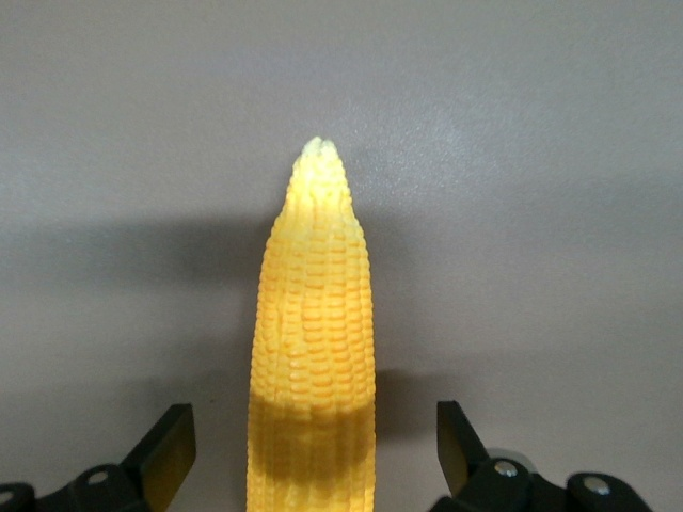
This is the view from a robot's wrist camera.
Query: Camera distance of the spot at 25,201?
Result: 16.2 centimetres.
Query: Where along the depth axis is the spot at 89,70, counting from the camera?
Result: 15.6 centimetres.
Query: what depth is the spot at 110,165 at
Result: 16.1 centimetres.
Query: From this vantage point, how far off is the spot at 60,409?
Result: 17.5 centimetres.
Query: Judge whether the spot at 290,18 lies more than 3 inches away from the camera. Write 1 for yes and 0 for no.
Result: 1
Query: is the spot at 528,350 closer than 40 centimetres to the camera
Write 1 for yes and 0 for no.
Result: 1
